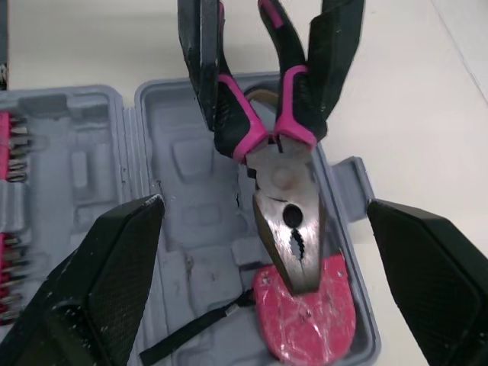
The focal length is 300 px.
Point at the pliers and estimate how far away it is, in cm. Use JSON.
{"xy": [287, 202], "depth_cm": 11.3}
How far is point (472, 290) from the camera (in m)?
0.058
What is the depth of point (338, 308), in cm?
17.1
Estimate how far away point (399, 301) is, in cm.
8.2
